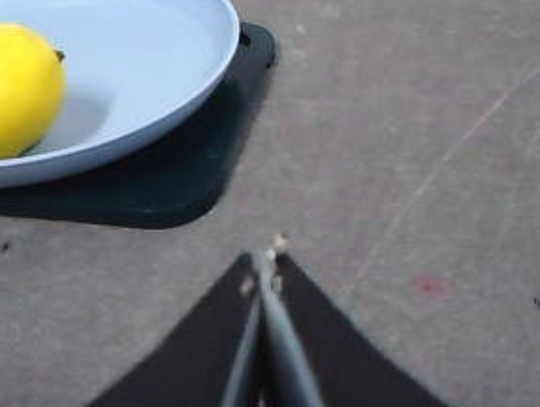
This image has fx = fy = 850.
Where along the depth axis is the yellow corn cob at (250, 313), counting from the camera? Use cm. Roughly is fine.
This image doesn't seem to have a yellow corn cob in it.
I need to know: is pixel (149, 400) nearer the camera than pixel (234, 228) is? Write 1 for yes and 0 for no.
1
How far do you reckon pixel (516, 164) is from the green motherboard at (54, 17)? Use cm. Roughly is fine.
I don't see the green motherboard anywhere in the frame.
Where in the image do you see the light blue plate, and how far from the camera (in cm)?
(138, 29), 44 cm
